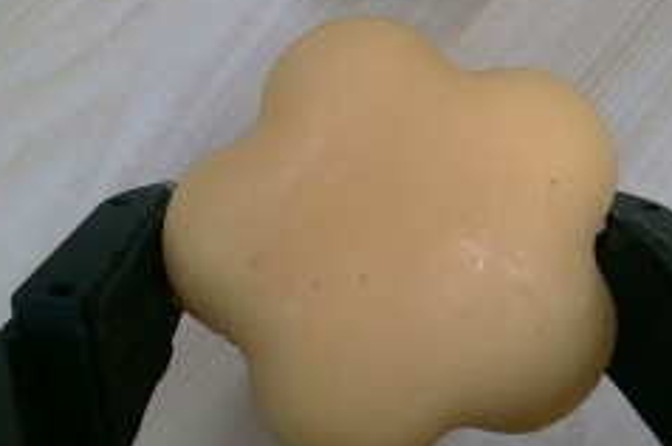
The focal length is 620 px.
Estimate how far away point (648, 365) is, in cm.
8.1
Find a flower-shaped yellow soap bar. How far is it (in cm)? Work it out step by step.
Pixel: (382, 230)
Endpoints: (165, 245), (591, 245)
Span in the image = 591 - 165 = 426 px
True span ≈ 5.7 cm
Depth = focal length · true span / span in the image = 620 · 5.7 / 426 = 8.3 cm
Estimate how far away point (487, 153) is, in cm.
8.1
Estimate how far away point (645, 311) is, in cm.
8.1
